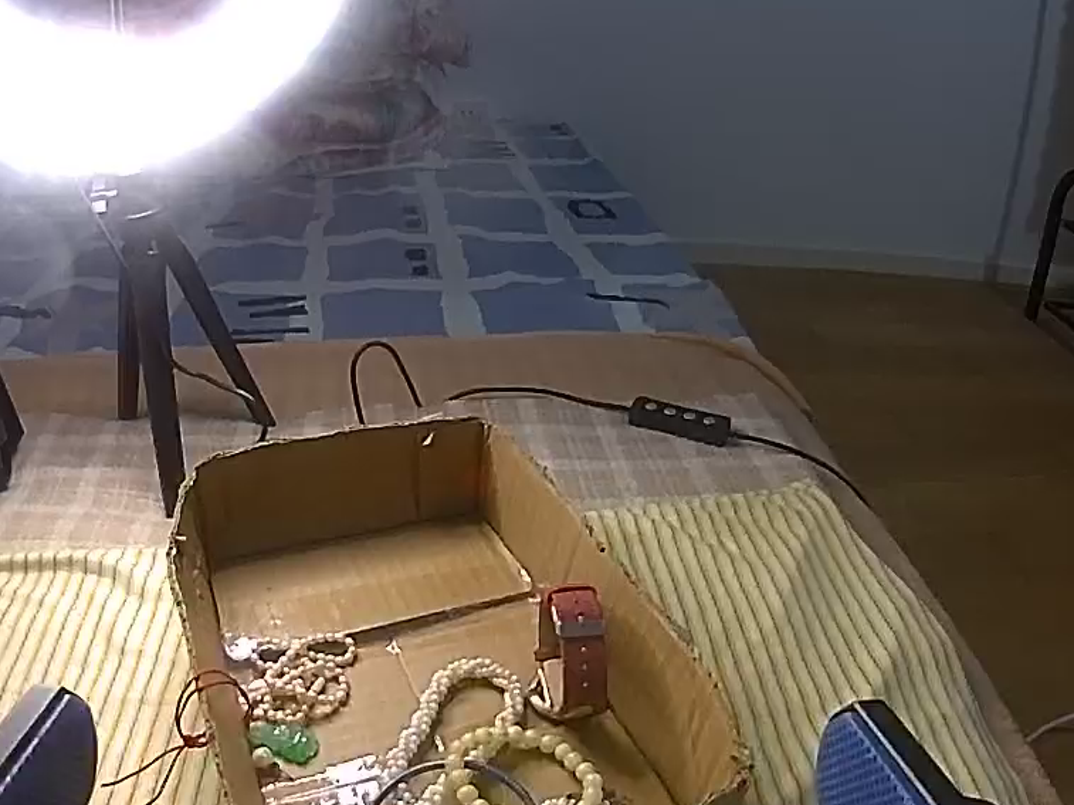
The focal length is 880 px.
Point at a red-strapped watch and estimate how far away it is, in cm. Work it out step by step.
Position in the image: (572, 633)
Edge pixels: (570, 585), (570, 719)
Apparent size = 719 - 585 = 134 px
Physical size ~ 5.5 cm
Distance = focal length * physical size / apparent size = 880 * 5.5 / 134 = 36.1 cm
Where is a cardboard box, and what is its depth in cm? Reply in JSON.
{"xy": [423, 538], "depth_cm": 47.4}
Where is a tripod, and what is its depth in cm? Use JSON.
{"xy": [155, 256], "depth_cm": 49.3}
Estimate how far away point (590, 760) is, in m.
0.343
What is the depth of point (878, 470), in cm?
119.1
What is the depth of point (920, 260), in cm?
189.6
